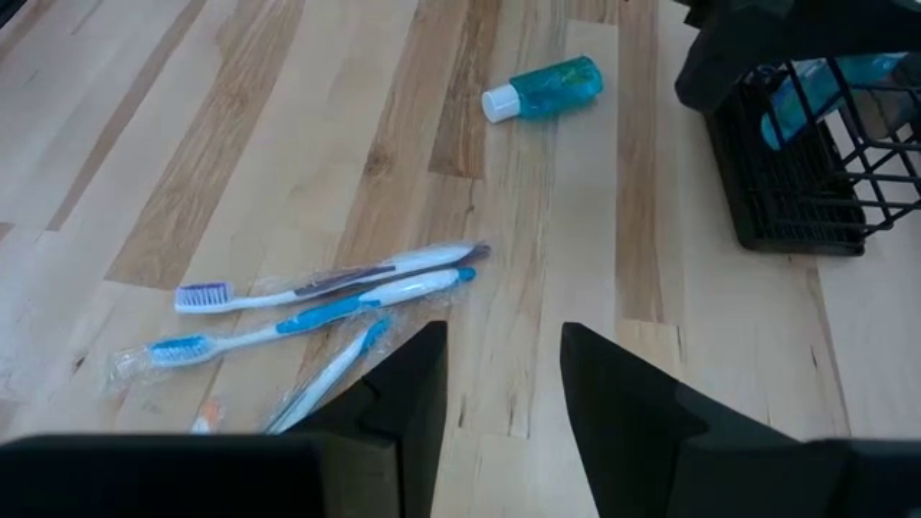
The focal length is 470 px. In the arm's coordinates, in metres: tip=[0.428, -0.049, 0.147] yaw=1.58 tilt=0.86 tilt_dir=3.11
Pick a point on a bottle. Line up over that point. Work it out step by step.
Bottle: pixel (561, 87)
Going straight down, the gripper lands at: (466, 437)
Error right in the picture ≈ 0.069 m
Error up in the picture ≈ 0.239 m
Picture right, in the arm's axes = (cos(yaw), sin(yaw)) = (cos(1.58), sin(1.58)) = (-0.009, 1.000)
Picture up, in the arm's axes = (-sin(yaw), cos(yaw)) = (-1.000, -0.009)
Move = error right × picture right + error up × picture up = 0.069 × (-0.009, 1.000) + 0.239 × (-1.000, -0.009) = (-0.240, 0.067) m
New position = tip + move = (0.428, -0.049) + (-0.240, 0.067) = (0.188, 0.018) m
Distance to move = √((-0.240)² + 0.067²) = 0.249 m
Lined up already (within 0.02 m)? 0.249 ≥ 0.02, so no
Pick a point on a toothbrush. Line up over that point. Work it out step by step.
Toothbrush: pixel (180, 351)
Going straight down, the gripper lands at: (466, 437)
Error right in the picture ≈ -0.155 m
Error up in the picture ≈ 0.039 m
Picture right, in the arm's axes = (cos(yaw), sin(yaw)) = (cos(1.58), sin(1.58)) = (-0.009, 1.000)
Picture up, in the arm's axes = (-sin(yaw), cos(yaw)) = (-1.000, -0.009)
Move = error right × picture right + error up × picture up = -0.155 × (-0.009, 1.000) + 0.039 × (-1.000, -0.009) = (-0.038, -0.155) m
New position = tip + move = (0.428, -0.049) + (-0.038, -0.155) = (0.390, -0.204) m
Distance to move = √((-0.038)² + (-0.155)²) = 0.160 m
Lined up already (within 0.02 m)? 0.160 ≥ 0.02, so no
